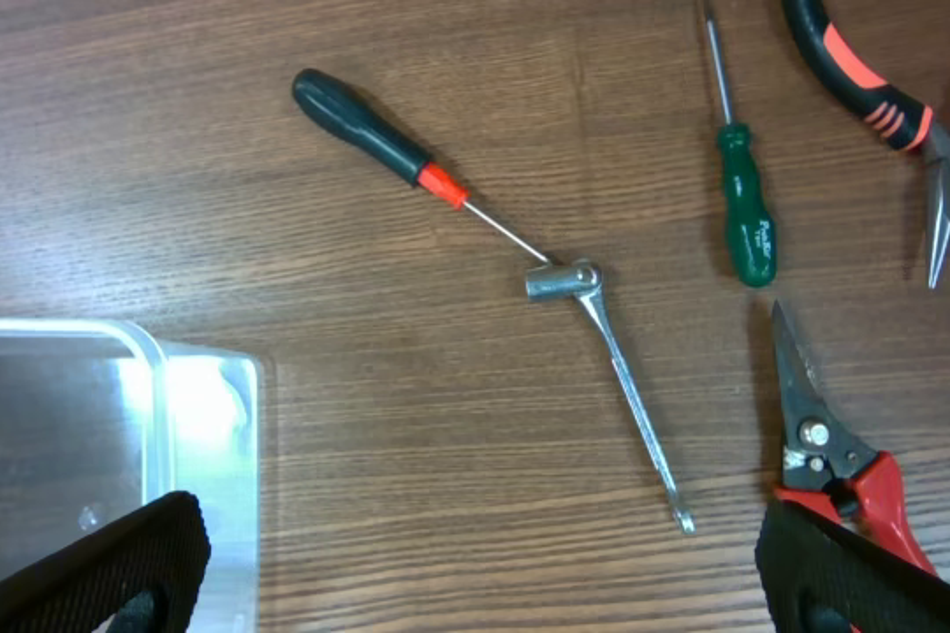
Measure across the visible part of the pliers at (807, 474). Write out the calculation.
Actual size ≈ 4.2 cm
Endpoints: (777, 497), (856, 438)
Size in pixels = √((856 - 777)² + (497 - 438)²) = 99 px
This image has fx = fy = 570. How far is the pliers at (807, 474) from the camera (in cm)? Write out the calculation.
Distance from the camera = focal length · actual size / size in pixels = 570 · 4.2 / 99 = 24.2 cm
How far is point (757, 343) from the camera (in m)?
0.26
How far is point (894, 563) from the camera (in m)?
0.07
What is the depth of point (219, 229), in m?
0.28
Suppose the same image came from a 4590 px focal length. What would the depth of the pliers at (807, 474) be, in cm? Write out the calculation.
Distance from the camera = focal length · actual size / size in pixels = 4590 · 4.2 / 99 = 194.7 cm
